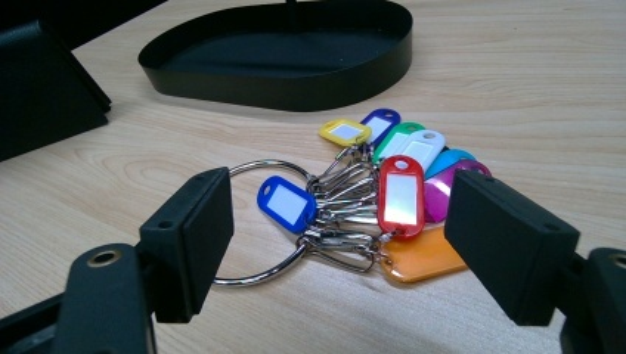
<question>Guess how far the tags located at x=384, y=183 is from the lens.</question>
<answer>Approximately 15.5 cm</answer>
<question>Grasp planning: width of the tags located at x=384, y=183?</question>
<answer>Approximately 2.1 cm</answer>
